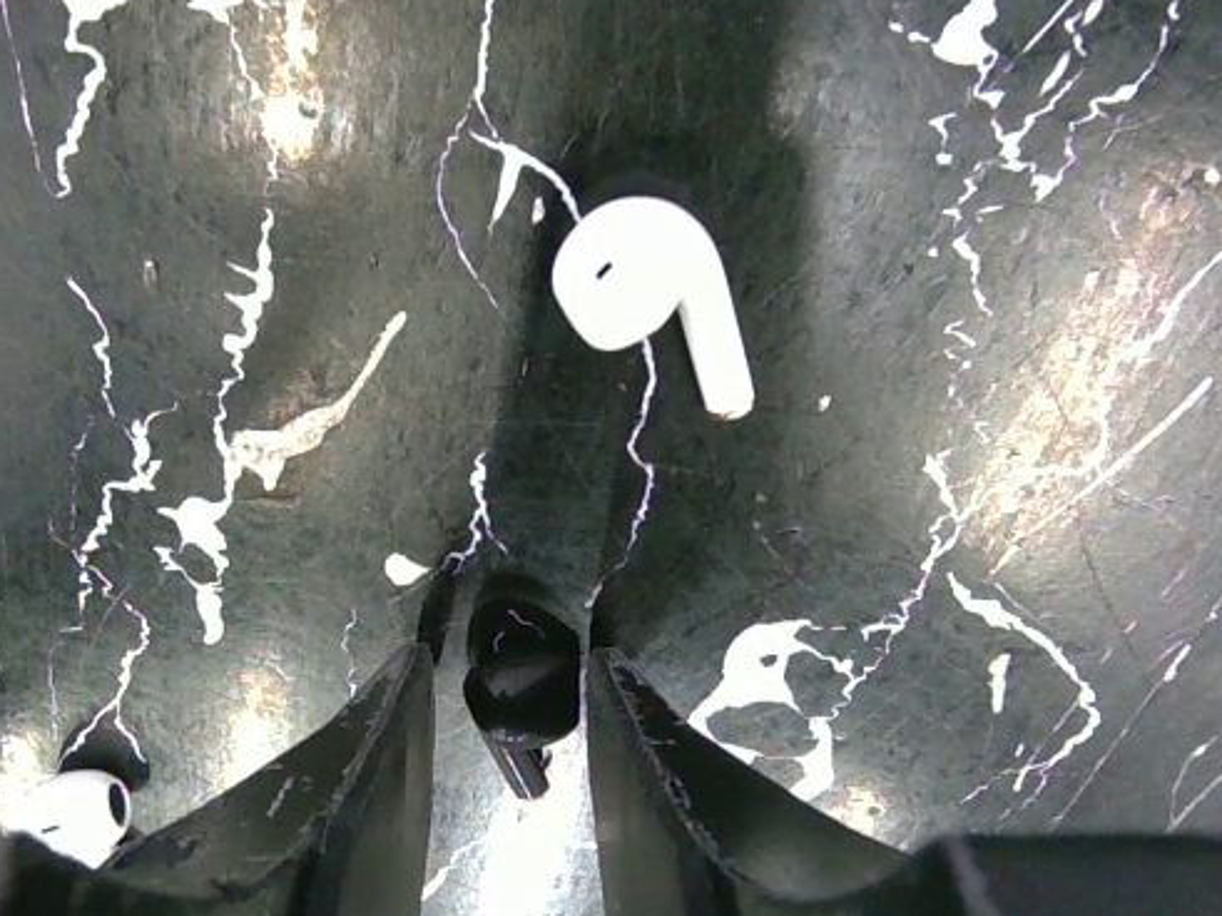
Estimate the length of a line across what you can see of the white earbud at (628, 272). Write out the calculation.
Real size ~ 2.5 cm
Opposite edges: (565, 237), (741, 335)
Size in the image = sqrt((741 - 565)**2 + (335 - 237)**2) = 201 px
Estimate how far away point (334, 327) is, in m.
0.127
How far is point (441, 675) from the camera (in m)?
0.155
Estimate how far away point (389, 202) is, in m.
0.119
